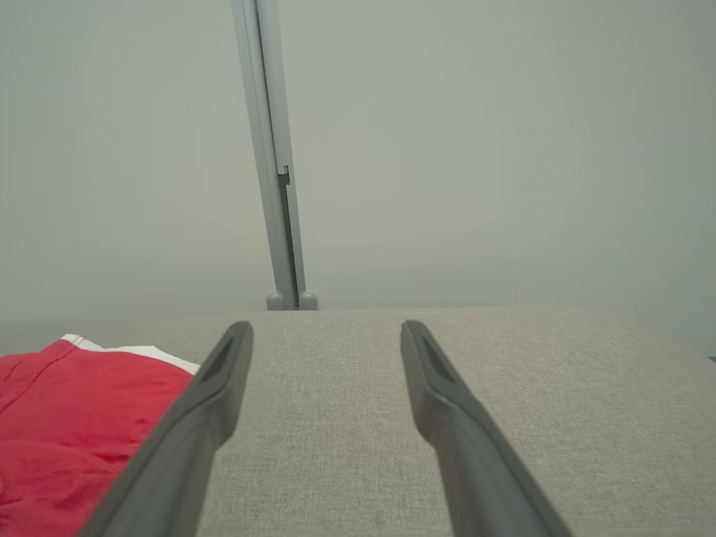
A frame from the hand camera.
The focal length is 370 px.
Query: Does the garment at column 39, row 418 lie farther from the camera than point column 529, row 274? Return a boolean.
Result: False
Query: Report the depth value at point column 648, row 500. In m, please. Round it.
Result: 0.22 meters.
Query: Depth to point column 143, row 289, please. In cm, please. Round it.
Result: 80 centimeters.
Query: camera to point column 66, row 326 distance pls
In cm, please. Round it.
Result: 44 centimeters.
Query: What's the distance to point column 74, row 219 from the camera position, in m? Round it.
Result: 0.73 meters.
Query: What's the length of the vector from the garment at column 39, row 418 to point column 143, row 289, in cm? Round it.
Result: 64 centimeters.
